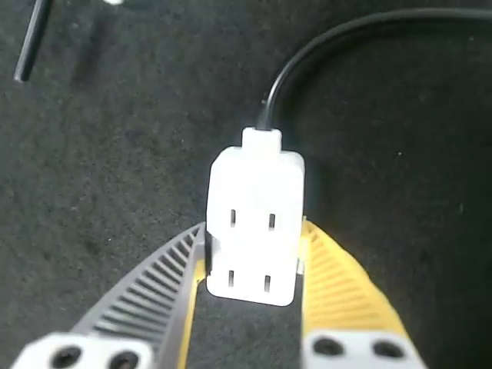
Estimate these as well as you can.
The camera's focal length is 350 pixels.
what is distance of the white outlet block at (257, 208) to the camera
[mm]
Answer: Around 107 millimeters.
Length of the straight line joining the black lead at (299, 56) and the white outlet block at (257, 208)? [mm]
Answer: Around 49 millimeters.
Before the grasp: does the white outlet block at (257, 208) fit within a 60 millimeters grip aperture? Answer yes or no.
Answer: Yes.
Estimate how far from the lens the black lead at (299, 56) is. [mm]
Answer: Around 109 millimeters.
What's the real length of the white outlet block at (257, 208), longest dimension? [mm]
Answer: Around 56 millimeters.
